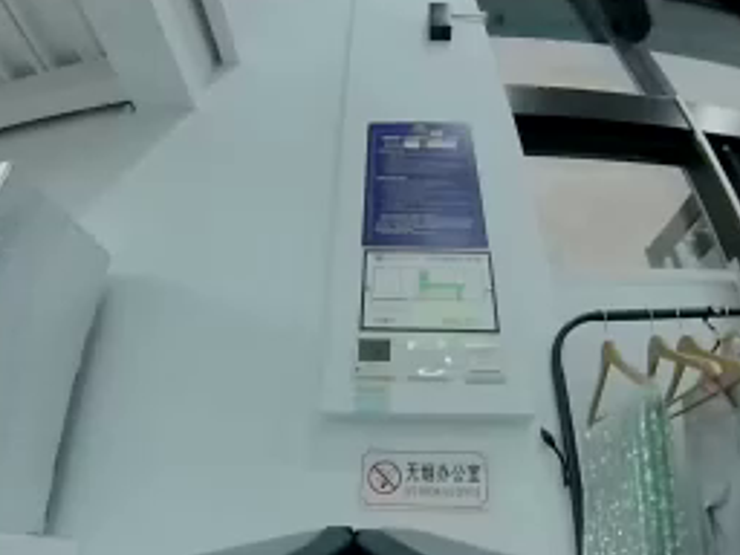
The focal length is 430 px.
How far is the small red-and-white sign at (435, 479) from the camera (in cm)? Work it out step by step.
True span ≈ 24.8 cm
Endpoints: (362, 479), (487, 479)
Span in the image = 487 − 362 = 125 px
Depth = focal length × true span ÷ span in the image = 430 × 24.8 ÷ 125 = 85.3 cm
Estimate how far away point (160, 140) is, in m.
1.345
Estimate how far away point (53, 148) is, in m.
1.412
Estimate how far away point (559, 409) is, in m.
0.834
